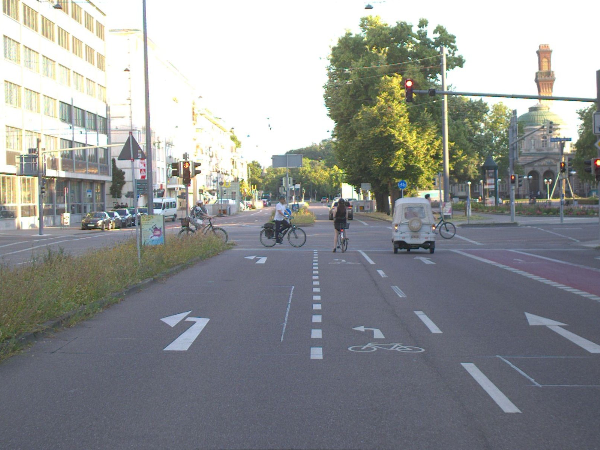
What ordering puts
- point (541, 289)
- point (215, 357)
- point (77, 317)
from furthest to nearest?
point (541, 289)
point (77, 317)
point (215, 357)

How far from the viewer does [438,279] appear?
84.9ft

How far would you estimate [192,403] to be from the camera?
9.97 meters

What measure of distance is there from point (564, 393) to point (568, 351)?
325 centimetres

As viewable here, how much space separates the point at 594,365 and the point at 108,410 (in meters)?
5.08

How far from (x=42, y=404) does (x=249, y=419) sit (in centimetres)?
168

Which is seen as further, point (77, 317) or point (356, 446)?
point (77, 317)

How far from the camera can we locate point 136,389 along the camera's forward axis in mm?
10598

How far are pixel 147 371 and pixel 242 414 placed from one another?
8.09 feet

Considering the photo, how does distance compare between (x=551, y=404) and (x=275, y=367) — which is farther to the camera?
(x=275, y=367)

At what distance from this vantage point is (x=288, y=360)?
41.3ft

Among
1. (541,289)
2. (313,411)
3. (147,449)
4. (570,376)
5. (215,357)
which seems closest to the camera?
(147,449)

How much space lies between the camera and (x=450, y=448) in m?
8.22

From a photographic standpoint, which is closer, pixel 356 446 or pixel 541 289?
pixel 356 446

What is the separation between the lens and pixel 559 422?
9.10m

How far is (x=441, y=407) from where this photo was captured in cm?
976

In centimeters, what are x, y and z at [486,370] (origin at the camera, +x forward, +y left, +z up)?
(1192, -172, -134)

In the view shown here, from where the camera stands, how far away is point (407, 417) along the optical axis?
938 cm

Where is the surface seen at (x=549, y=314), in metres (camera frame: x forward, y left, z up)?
(17.87, -3.46, -1.24)

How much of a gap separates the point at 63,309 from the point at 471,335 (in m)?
4.92

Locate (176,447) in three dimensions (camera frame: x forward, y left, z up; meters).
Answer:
(8.19, 0.79, -1.41)

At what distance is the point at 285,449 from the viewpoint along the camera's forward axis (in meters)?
8.08

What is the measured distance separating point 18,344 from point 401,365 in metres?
3.77
